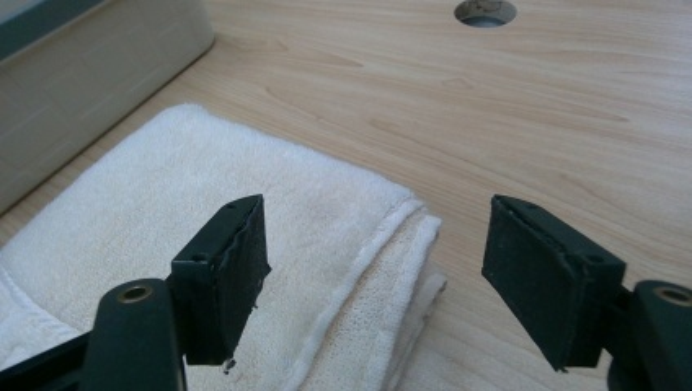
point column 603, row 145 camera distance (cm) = 19.8
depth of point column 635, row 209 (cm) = 17.3
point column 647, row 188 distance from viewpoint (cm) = 17.9
